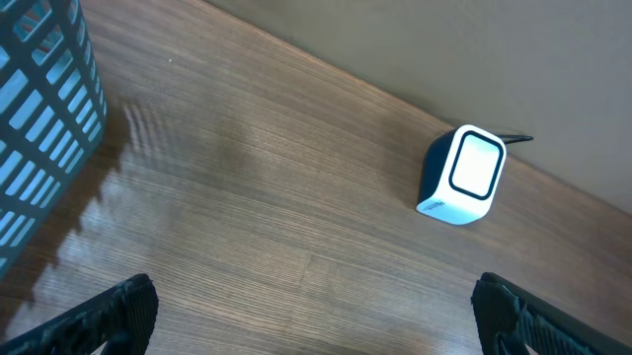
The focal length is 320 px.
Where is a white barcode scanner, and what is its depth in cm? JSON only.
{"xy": [466, 156], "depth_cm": 42.6}
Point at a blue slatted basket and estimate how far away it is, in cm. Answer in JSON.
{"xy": [53, 107], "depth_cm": 23.0}
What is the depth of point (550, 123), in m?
0.48
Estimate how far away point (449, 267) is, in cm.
46.3
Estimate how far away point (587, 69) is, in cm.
38.4
